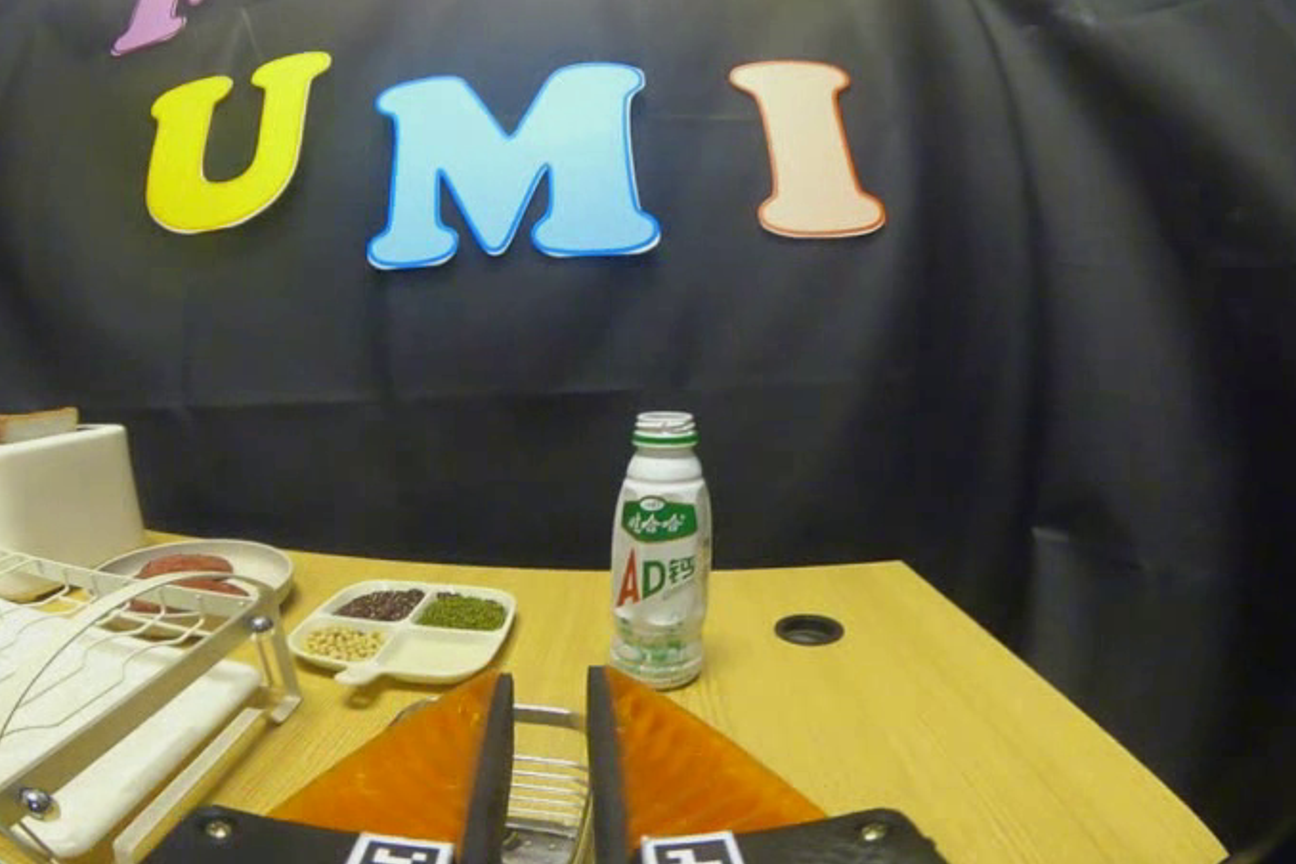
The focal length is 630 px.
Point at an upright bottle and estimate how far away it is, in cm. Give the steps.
Pixel: (660, 549)
Opposite edges: (612, 550), (712, 550)
Span in the image = 712 − 612 = 100 px
True span ≈ 5.9 cm
Distance = focal length × true span / span in the image = 630 × 5.9 / 100 = 37.2 cm
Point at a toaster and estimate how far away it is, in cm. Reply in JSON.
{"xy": [39, 486], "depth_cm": 41.8}
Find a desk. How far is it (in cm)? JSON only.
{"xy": [931, 731], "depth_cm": 27.7}
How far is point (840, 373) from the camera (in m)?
0.683
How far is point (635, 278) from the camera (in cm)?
69.4
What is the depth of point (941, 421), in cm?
67.5
